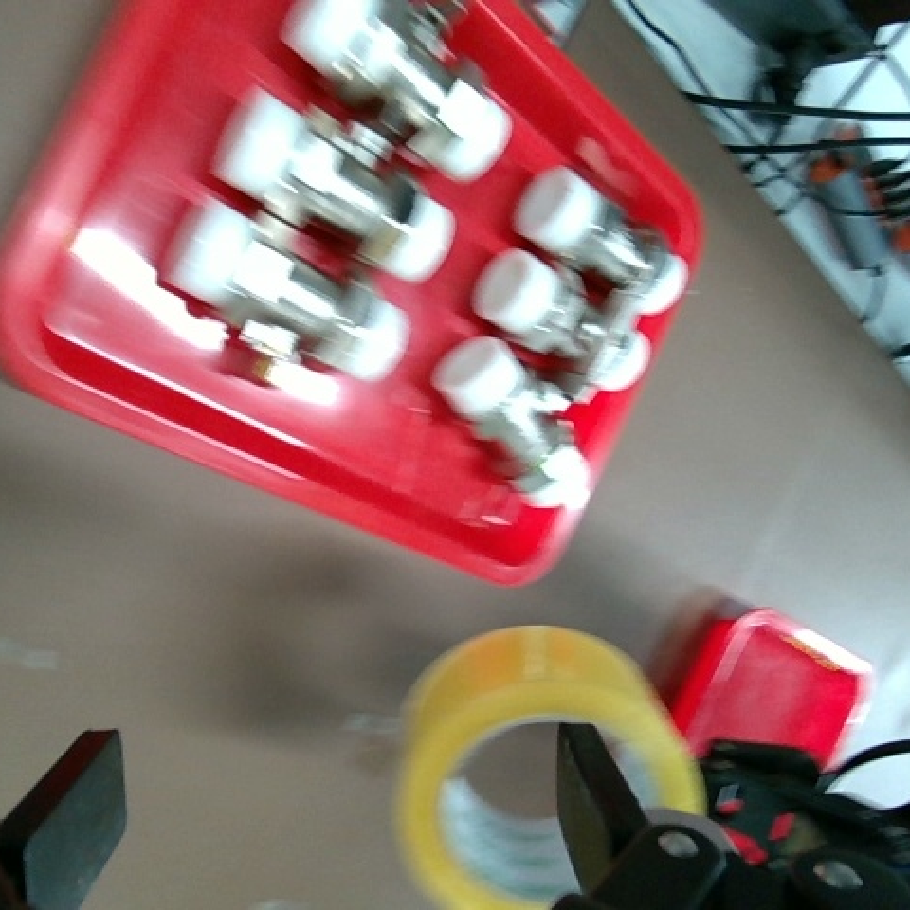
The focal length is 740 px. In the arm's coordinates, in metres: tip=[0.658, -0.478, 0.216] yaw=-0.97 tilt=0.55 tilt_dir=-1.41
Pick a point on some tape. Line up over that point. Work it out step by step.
Tape: at (480, 857)
Going straight down, the gripper lands at: (140, 472)
Error right in the picture: about 0.080 m
Error up in the picture: about -0.126 m
Picture right, in the arm's axes = (cos(yaw), sin(yaw)) = (cos(-0.97), sin(-0.97)) = (0.565, -0.825)
Picture up, in the arm's axes = (-sin(yaw), cos(yaw)) = (0.825, 0.565)
Move = error right * picture right + error up * picture up = 0.080 * (0.565, -0.825) + (-0.126) * (0.825, 0.565) = (-0.059, -0.137) m
Goal = tip + move = (0.658, -0.478) + (-0.059, -0.137) = (0.599, -0.615) m
Length of the move = sqrt((-0.059)^2 + (-0.137)^2) = 0.149 m
Lined up before the move (within 0.02 m)? 0.149 >= 0.02, so no
